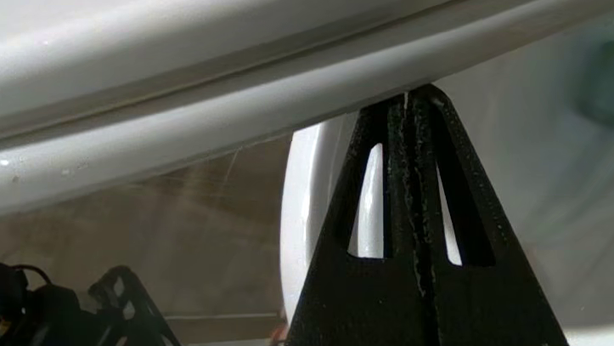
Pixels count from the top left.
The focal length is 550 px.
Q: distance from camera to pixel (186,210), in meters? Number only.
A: 0.944
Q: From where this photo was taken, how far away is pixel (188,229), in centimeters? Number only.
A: 95.4
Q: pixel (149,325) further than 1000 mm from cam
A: No.
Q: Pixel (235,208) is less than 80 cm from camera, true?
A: No.
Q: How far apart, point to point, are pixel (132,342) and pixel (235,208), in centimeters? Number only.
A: 39.0
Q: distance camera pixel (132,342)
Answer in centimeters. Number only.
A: 60.3
